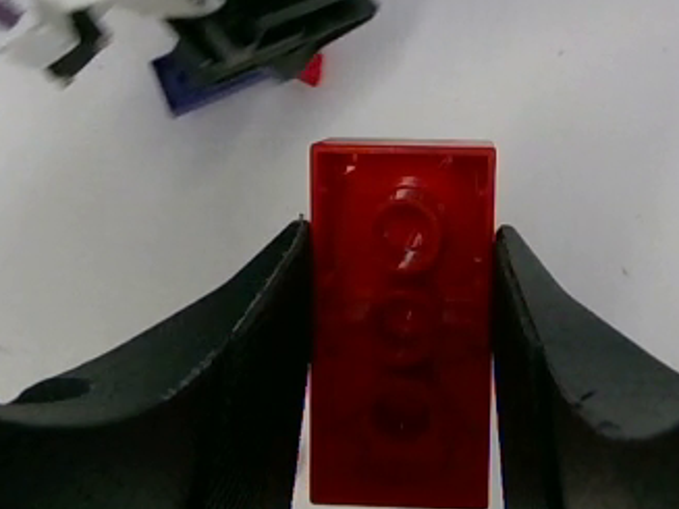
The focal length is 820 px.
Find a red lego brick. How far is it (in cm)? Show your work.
Position in the image: (403, 210)
Opposite edges: (397, 505), (404, 143)
Apparent size = √((404 − 397)² + (505 − 143)²) = 362 px
Actual size ≈ 6.3 cm
Distance from the camera = focal length × actual size ÷ apparent size = 820 × 6.3 ÷ 362 = 14.3 cm
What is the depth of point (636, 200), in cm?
46.9
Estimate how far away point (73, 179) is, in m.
0.422
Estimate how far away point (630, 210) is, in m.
0.466
